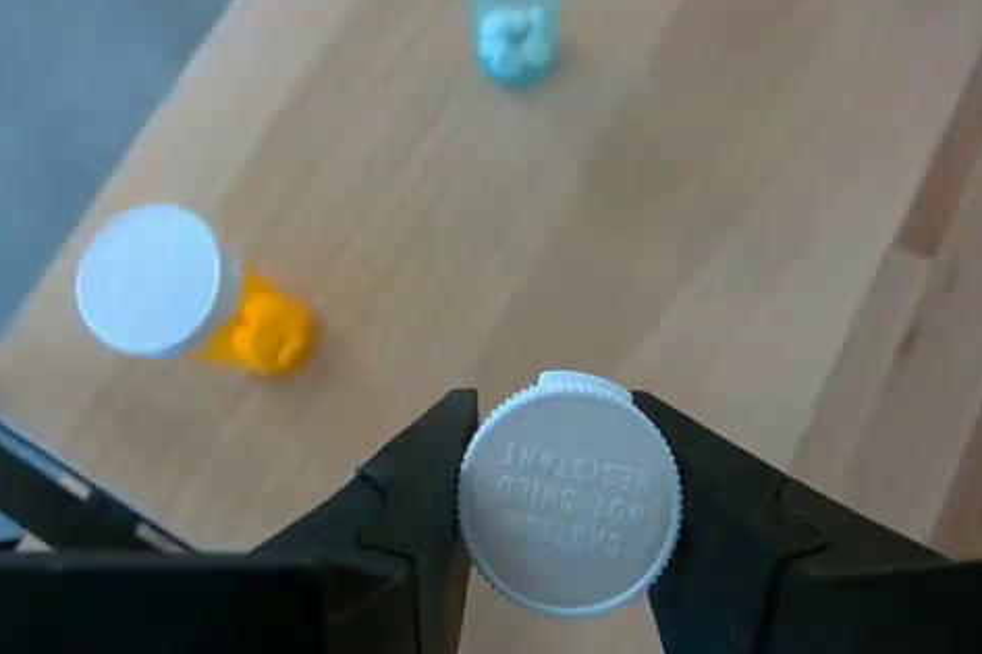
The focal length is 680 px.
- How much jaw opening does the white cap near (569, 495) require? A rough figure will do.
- 26 millimeters
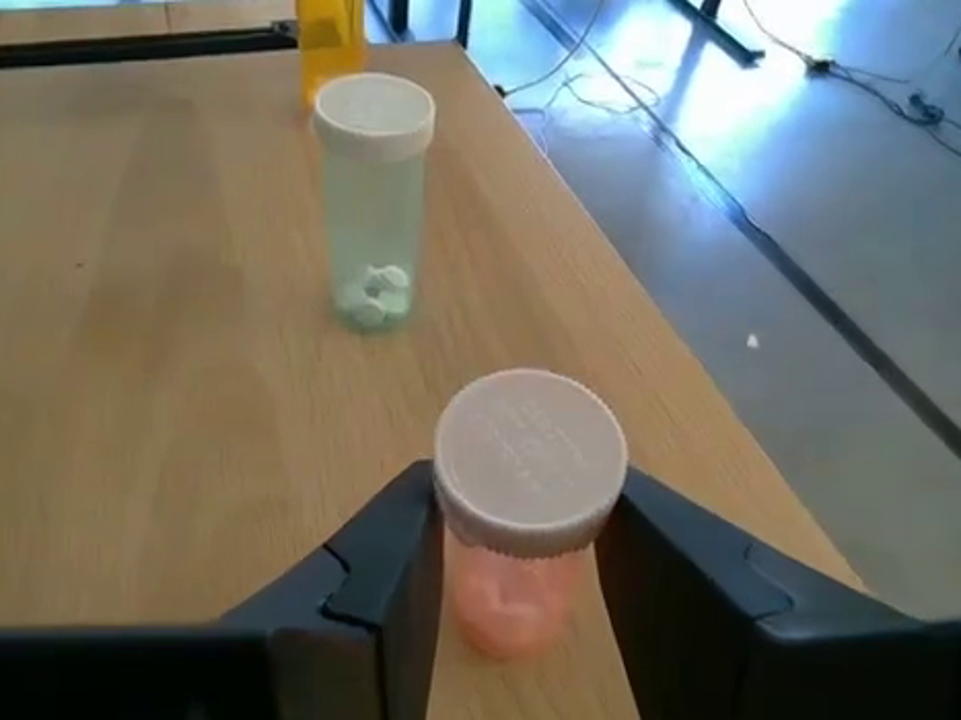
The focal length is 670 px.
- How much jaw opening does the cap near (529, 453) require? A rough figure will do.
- 24 millimeters
